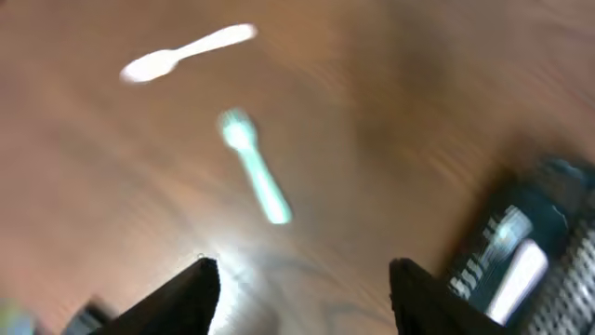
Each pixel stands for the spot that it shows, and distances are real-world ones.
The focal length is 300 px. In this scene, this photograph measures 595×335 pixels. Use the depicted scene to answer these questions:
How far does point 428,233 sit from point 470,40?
264 millimetres

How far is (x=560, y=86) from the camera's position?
0.399m

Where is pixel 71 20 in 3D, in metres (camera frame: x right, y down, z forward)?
(-0.307, -0.199, 0.401)

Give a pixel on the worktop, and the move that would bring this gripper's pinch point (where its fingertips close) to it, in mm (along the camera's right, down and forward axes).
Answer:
(390, 111), offset (120, -108, 299)

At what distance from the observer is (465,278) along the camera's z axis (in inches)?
14.65

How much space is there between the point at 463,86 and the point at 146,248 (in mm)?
461

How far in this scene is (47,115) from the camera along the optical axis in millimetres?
390

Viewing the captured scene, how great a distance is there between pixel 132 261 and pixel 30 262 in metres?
0.128

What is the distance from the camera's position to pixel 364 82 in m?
0.398

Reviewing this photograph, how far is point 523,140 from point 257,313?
1.337 ft

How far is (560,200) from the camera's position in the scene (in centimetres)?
36.0

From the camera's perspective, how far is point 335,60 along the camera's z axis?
40.0cm

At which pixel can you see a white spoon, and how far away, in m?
[186,51], 0.398 m

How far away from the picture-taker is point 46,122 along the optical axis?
1.278ft

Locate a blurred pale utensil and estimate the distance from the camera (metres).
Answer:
(257, 172), 0.385 metres

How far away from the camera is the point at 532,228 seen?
37.3 cm

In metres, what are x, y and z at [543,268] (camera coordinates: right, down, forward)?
(0.299, 0.124, 0.367)
